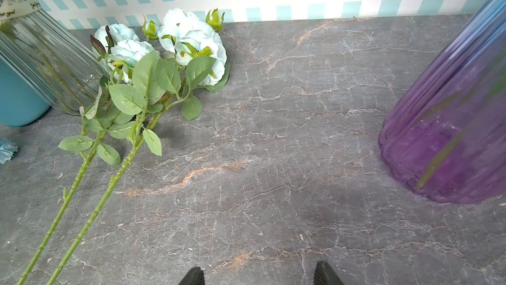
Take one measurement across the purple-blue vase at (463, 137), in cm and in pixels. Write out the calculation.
Real size ≈ 13.5 cm
Edges: (463, 29), (463, 203)
Size in pixels = 203 − 29 = 174 px
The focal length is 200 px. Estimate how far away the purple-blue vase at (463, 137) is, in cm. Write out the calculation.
Depth = focal length × real size ÷ size in pixels = 200 × 13.5 ÷ 174 = 15.5 cm
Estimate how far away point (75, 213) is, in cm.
26.3
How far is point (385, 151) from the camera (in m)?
0.205
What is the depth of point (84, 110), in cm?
27.4
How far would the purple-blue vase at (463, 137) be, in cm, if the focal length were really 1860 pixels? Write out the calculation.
Depth = focal length × real size ÷ size in pixels = 1860 × 13.5 ÷ 174 = 144.3 cm
